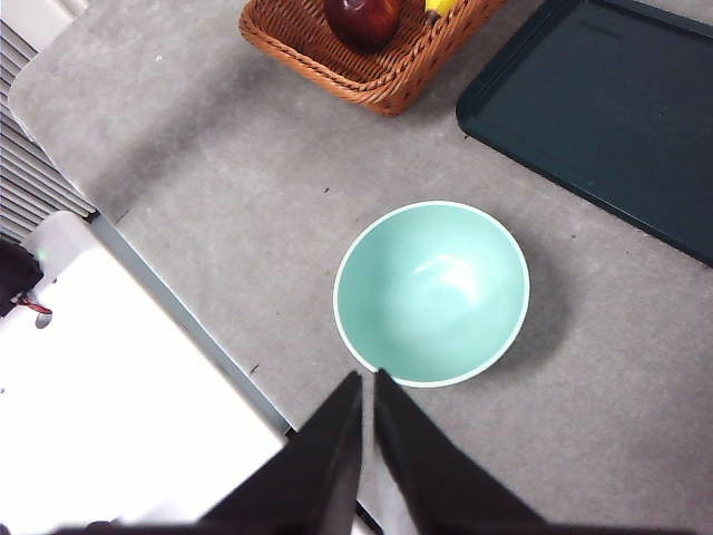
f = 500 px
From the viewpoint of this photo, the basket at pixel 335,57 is 48 cm away.
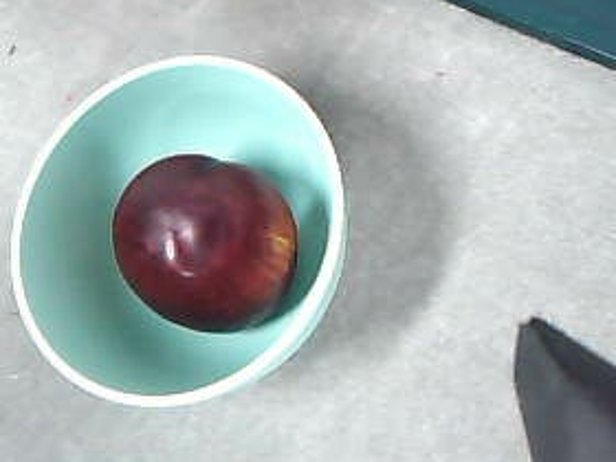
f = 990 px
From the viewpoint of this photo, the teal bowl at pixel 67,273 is 36 cm away.
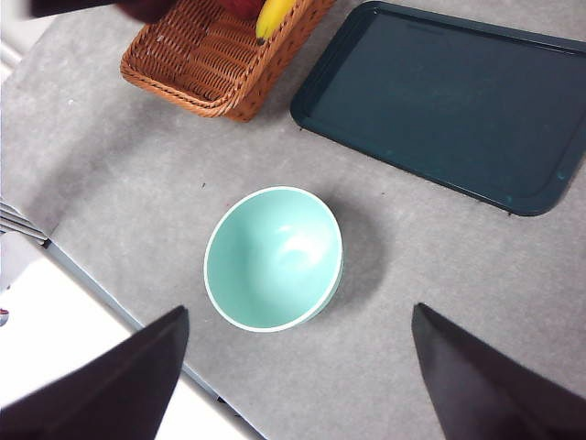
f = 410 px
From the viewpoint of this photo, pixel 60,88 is 62 cm away.
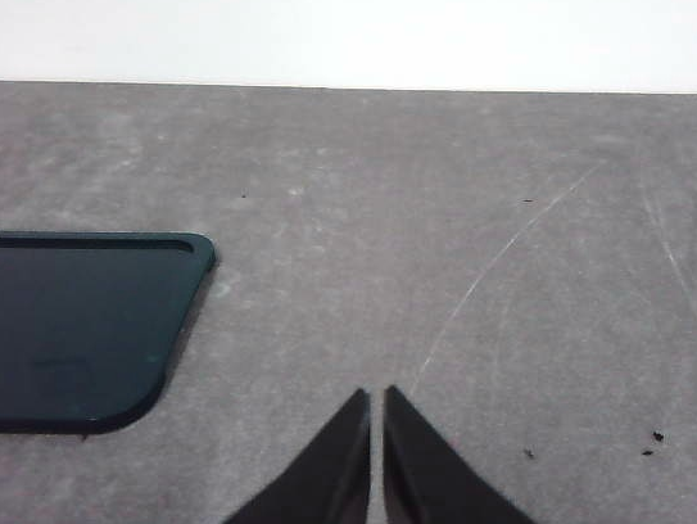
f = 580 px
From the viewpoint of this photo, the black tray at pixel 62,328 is 32 cm away.
